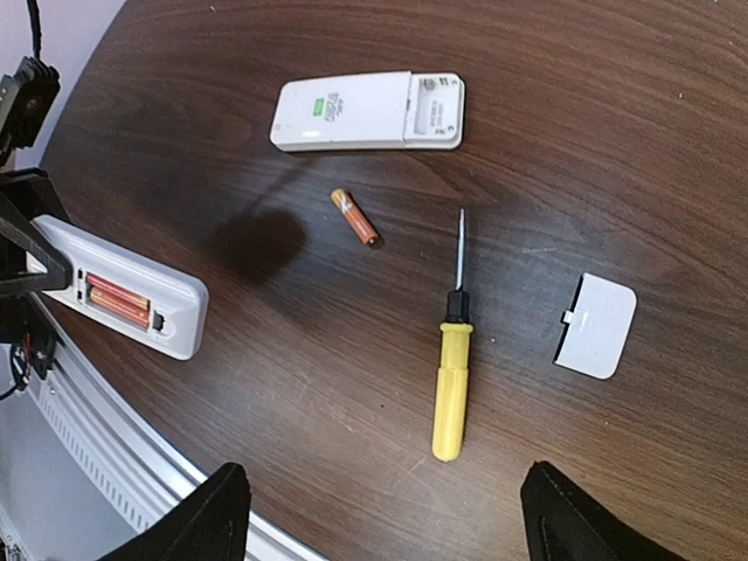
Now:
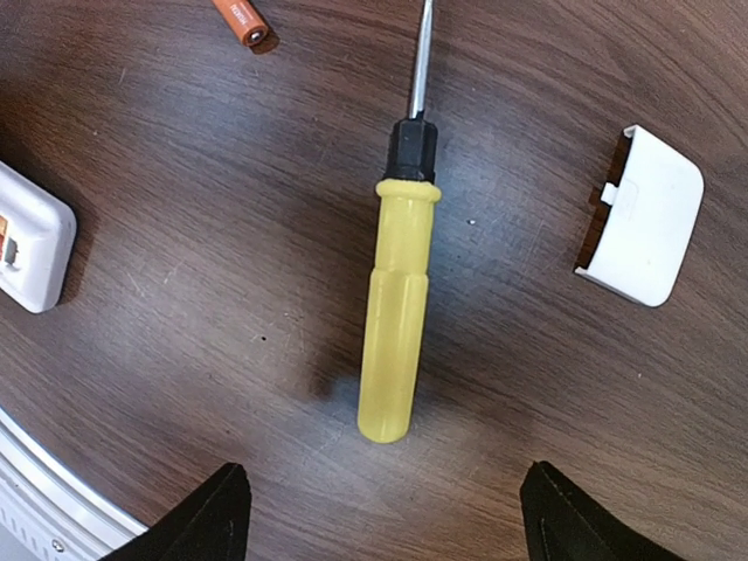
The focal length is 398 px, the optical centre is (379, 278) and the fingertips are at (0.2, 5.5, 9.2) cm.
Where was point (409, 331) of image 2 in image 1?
[459, 399]
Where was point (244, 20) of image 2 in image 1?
[365, 232]
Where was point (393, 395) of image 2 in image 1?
[451, 434]
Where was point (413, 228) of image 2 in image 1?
[459, 347]
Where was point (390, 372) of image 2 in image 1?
[449, 421]
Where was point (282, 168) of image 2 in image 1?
[391, 315]
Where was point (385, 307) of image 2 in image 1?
[445, 387]
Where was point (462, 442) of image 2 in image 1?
[493, 464]
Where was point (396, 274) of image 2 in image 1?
[451, 370]
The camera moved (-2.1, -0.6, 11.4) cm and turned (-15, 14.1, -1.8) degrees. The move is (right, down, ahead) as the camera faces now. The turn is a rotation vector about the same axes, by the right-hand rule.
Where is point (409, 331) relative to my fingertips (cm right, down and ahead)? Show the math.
Match in image 1: (459, 399)
Lens distortion: too large to triangulate
Estimated depth ≈ 11.1 cm
Right of the camera = (x − centre x) × depth ÷ focal length = (409 − 379) × 11.1 ÷ 398 = 0.8 cm
Down from the camera = (y − centre y) × depth ÷ focal length = (331 − 278) × 11.1 ÷ 398 = 1.5 cm
From the fingertips = (right, down, depth) − fingertips = (0.8, 1.5, 11.1) − (0.2, 5.5, 9.2) = (0.6, -4.0, 1.9) cm
Between the fingers? no
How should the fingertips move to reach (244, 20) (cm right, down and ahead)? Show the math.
Match in image 1: (365, 232)
Lens distortion: too large to triangulate
Estimated depth ≈ 10.9 cm
Right of the camera ≈ -4.5 cm
Down from the camera ≈ -8.7 cm
From the fingertips = (right, down, depth) − fingertips = (-4.5, -8.7, 10.9) − (0.2, 5.5, 9.2) = (-4.7, -14.2, 1.7) cm
Between the fingers? no
